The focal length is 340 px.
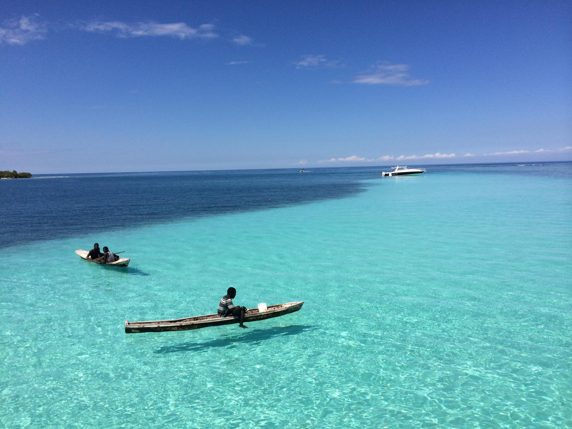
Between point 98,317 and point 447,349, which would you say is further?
point 98,317

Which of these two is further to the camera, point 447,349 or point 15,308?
point 15,308

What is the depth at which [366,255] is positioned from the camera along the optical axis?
81.4 feet

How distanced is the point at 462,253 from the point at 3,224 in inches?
2068

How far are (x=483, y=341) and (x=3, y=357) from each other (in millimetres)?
18114

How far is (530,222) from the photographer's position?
33.4m

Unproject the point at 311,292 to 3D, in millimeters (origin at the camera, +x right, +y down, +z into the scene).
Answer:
(1404, 4244, 18484)

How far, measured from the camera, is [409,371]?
37.0 ft

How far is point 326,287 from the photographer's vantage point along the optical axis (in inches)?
752

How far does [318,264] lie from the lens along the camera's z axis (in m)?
23.4

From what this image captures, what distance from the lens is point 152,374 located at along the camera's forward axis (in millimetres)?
11656

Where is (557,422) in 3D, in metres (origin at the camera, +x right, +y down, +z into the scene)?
(7.17, 5.48, 8.95)

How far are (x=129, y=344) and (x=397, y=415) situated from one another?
10.4 m

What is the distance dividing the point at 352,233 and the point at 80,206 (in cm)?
5243

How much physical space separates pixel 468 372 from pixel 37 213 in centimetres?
6083

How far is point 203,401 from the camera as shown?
10273mm

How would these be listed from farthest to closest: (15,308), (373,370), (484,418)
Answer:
1. (15,308)
2. (373,370)
3. (484,418)

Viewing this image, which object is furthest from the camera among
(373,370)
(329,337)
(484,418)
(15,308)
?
(15,308)

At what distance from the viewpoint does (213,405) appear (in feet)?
33.2

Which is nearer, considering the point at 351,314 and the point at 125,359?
the point at 125,359

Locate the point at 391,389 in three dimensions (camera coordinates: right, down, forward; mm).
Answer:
(3258, 5405, 10477)

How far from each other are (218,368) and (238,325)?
3154mm

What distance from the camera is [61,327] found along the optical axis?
15.1 meters
